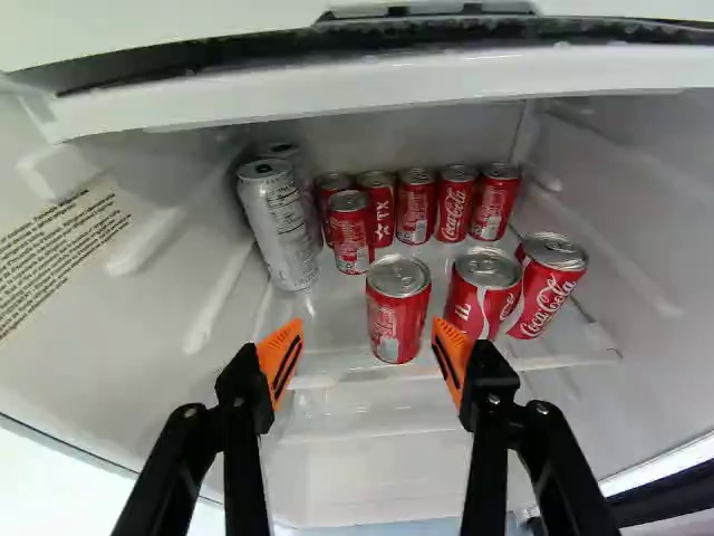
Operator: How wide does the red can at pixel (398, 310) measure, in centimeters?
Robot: 5.2 cm
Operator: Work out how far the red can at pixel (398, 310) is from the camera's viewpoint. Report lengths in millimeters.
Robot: 217 mm
